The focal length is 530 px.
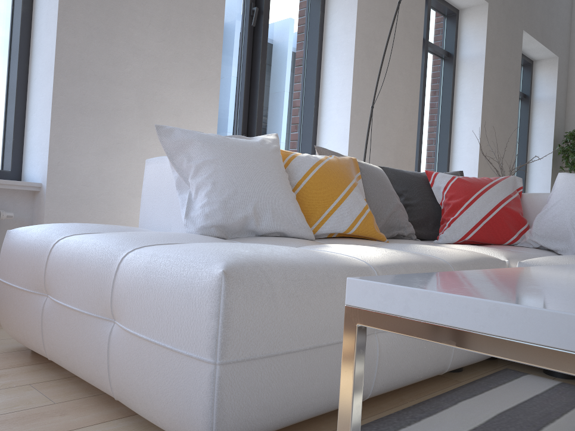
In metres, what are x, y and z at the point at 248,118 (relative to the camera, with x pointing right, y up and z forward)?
(-0.29, 0.74, 3.99)

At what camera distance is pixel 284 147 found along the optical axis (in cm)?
432

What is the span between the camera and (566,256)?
191cm

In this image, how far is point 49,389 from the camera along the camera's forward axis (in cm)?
144

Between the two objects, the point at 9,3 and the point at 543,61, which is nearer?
the point at 9,3

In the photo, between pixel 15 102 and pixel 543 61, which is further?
pixel 543 61

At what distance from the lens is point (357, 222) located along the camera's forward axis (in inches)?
85.0

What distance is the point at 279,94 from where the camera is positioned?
4.26m

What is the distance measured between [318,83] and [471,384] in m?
3.16

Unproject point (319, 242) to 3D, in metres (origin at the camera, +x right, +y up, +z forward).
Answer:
(0.12, -0.10, 1.97)

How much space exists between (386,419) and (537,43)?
6958 mm

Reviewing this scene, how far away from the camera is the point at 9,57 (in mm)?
2811

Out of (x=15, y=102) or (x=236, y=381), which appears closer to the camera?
(x=236, y=381)

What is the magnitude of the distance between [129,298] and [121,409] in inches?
13.3

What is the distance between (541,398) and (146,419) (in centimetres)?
116

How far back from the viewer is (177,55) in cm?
301

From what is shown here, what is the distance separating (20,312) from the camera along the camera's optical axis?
1650mm

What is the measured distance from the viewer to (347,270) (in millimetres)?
1270

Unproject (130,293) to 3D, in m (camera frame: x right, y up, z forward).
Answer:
(-0.35, -0.18, 1.19)

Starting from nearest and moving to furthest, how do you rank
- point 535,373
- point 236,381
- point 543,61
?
point 236,381 → point 535,373 → point 543,61

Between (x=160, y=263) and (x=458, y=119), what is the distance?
5.46 m

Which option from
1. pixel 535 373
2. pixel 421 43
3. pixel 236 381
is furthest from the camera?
pixel 421 43

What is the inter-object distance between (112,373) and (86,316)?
177mm
